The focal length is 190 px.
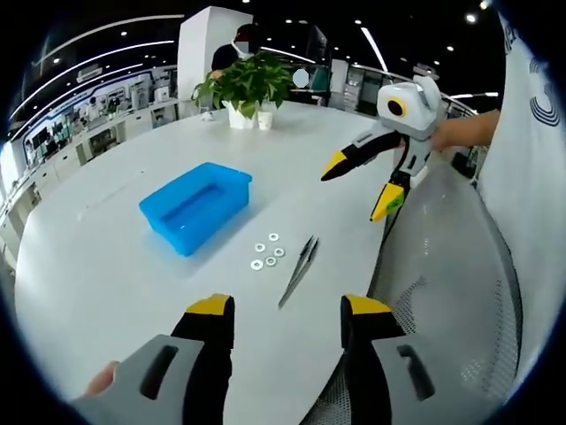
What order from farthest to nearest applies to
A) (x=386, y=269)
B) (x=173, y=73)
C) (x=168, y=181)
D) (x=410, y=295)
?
(x=173, y=73), (x=168, y=181), (x=386, y=269), (x=410, y=295)

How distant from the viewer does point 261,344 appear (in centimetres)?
16.1

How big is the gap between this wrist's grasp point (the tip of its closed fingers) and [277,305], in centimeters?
9.7

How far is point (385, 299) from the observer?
0.209 m

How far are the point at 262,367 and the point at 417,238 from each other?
0.926 ft

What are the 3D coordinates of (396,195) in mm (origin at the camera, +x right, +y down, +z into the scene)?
(121, -21, 179)

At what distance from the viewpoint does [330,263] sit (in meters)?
0.250

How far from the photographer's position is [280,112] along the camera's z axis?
107.0 centimetres

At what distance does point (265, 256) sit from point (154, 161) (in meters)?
0.495

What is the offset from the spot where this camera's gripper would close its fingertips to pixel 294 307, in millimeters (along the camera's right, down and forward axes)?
(7, 50, 83)

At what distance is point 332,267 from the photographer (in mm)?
244

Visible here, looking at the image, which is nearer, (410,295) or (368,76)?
(410,295)

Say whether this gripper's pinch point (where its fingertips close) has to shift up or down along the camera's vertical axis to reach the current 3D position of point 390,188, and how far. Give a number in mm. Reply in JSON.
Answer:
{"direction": "up", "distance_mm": 88}

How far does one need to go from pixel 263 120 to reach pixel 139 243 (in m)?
0.643

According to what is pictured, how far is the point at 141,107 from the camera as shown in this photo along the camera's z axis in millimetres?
2121

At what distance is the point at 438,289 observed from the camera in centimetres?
14.9

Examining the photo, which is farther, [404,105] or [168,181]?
[168,181]

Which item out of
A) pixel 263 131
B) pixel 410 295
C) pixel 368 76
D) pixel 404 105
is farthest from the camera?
pixel 368 76

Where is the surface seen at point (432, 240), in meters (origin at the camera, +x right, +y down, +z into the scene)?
(0.215, 0.038, 0.210)

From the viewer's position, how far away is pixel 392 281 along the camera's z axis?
228 millimetres

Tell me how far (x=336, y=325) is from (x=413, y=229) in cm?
20.8

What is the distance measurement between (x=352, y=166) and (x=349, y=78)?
6007 millimetres

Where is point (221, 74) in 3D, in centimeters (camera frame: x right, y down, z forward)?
(-25.1, -54.0, 54.5)

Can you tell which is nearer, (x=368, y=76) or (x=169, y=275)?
(x=169, y=275)

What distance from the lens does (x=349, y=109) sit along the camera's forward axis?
4870 mm

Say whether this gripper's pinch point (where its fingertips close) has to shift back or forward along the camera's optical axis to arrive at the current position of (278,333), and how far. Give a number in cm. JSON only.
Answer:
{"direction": "forward", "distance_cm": 5.7}

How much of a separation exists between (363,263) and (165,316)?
275 millimetres
